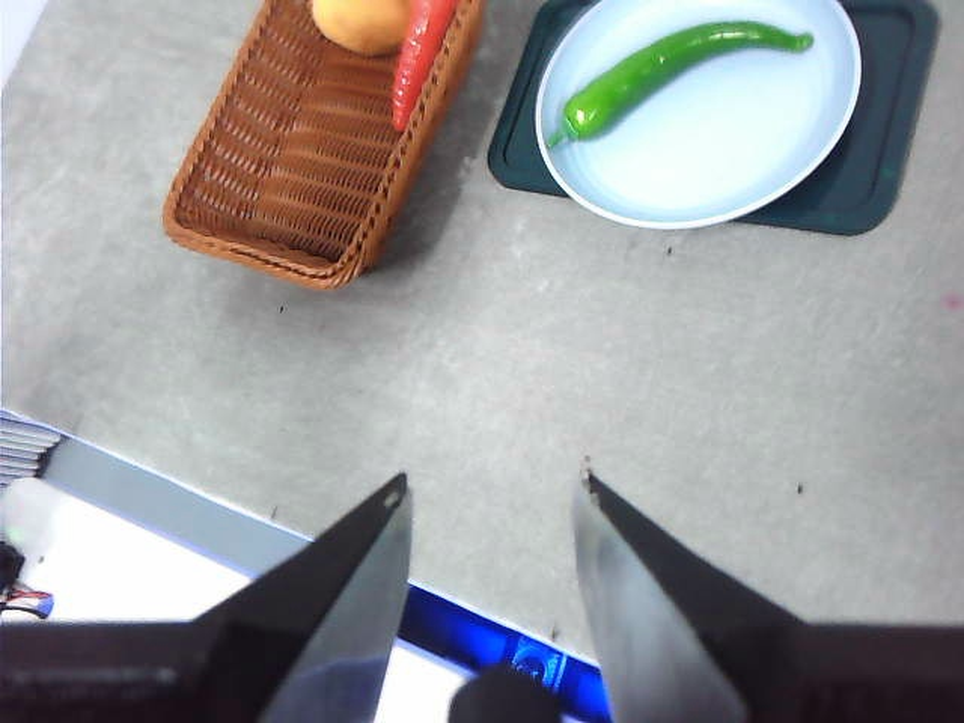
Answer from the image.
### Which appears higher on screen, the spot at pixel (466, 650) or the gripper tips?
the gripper tips

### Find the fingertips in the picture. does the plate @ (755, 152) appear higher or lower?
higher

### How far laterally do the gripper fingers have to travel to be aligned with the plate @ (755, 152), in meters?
0.165 to the right

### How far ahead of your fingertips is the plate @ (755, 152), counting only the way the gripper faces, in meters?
0.345

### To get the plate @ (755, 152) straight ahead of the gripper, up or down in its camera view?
up

